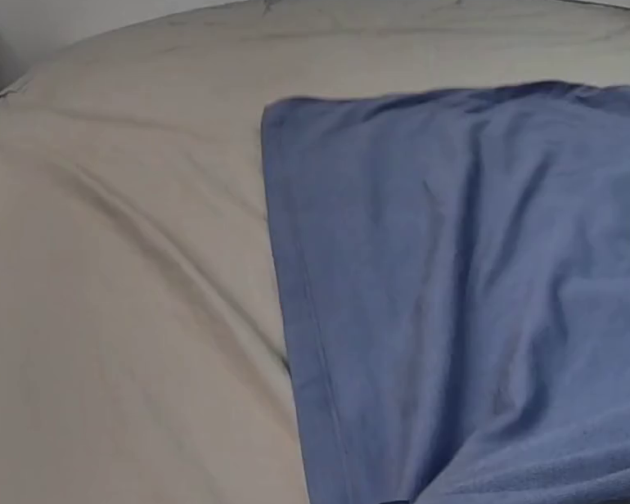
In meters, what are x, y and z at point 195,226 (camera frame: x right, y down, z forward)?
(-0.093, -0.021, 0.355)

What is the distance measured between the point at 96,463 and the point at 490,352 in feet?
0.711

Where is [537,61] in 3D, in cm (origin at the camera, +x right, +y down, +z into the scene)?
(31.8, -29.7, 61.2)

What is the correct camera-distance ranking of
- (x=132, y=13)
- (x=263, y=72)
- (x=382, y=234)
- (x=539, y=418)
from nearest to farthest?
(x=539, y=418)
(x=382, y=234)
(x=263, y=72)
(x=132, y=13)

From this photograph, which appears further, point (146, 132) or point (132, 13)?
point (132, 13)

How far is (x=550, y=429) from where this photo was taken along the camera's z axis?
0.184 m

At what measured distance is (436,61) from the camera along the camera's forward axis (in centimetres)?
62.1

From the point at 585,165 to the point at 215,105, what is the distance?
16.83 inches

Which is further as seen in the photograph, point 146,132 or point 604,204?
point 146,132

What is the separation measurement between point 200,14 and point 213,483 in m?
1.279

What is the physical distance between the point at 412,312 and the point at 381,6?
3.143 feet

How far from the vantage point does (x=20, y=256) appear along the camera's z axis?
1.222 ft

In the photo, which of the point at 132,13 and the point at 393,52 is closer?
the point at 393,52

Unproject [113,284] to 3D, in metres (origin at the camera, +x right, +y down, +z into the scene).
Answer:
(-0.145, 0.020, 0.318)

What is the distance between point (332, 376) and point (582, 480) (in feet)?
0.415

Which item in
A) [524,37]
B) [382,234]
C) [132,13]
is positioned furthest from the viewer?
[132,13]

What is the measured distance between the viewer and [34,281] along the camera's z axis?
34.1 cm

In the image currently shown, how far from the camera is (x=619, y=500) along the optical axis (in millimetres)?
152

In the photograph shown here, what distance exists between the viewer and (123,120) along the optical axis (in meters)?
0.584

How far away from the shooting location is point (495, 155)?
0.385m

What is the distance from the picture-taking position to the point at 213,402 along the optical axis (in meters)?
0.233

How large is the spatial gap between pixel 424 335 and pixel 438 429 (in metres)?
0.055

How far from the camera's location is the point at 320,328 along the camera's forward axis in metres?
0.246
